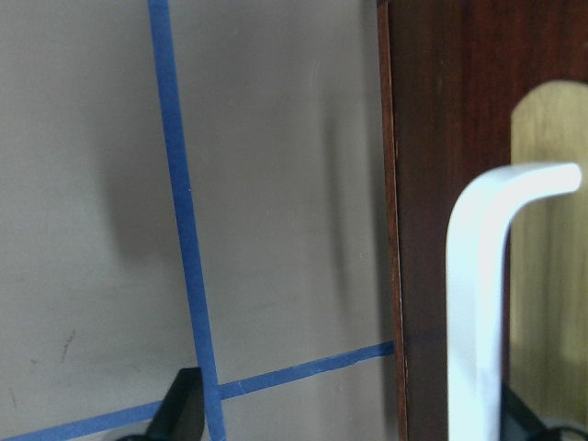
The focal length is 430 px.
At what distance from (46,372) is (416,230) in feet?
0.714

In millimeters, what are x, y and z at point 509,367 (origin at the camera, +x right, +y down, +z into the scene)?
(76, 52, 152)

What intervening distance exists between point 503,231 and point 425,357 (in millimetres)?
154

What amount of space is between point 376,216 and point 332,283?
0.171 feet

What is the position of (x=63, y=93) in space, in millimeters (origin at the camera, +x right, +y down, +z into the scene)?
(-114, -63, 209)

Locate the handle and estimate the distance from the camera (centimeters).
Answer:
[478,303], 12.9 centimeters

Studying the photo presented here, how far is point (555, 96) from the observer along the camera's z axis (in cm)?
14.2

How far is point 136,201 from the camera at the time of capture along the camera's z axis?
0.228 meters

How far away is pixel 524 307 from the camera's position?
0.146 meters

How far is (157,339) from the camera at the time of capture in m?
0.243

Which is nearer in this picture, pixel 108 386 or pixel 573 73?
pixel 573 73

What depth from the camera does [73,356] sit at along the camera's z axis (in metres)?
0.229

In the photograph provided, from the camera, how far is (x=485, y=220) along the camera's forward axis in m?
0.129

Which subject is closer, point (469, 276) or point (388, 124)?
point (469, 276)

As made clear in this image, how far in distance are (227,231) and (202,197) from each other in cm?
2.4

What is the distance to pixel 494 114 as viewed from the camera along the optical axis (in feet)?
0.588

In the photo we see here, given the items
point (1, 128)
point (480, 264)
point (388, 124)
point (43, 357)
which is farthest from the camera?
point (388, 124)

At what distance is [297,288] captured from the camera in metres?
0.267
